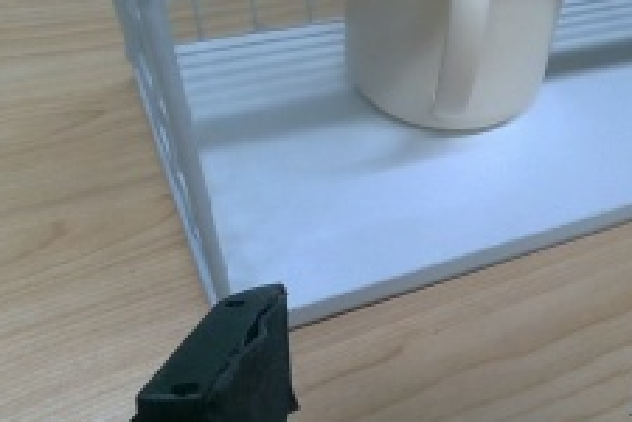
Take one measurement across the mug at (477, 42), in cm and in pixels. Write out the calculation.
Actual size ≈ 7.7 cm
Endpoints: (346, 42), (549, 42)
Size in pixels = 549 - 346 = 203 px
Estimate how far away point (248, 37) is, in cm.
27.5
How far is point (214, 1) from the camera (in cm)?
31.6
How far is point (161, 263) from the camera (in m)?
0.214
